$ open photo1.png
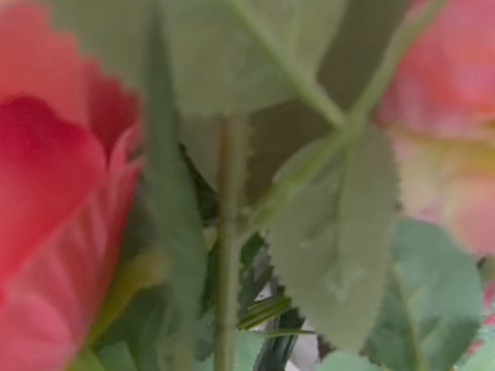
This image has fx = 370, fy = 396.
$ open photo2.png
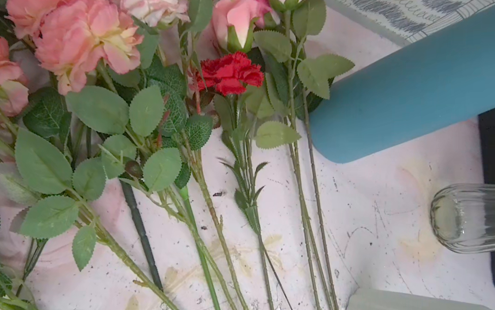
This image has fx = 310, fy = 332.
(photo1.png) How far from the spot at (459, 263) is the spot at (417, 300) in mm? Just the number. 11
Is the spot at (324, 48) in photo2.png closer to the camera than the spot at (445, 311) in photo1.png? No
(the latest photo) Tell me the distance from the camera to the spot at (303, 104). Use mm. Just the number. 405
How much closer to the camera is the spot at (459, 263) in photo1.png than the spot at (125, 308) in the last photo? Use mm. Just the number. 193
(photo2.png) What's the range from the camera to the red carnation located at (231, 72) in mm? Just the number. 316
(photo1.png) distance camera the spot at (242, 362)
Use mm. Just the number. 115
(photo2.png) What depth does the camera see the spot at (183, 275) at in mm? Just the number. 305
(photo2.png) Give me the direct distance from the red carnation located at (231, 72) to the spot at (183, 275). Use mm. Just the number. 196
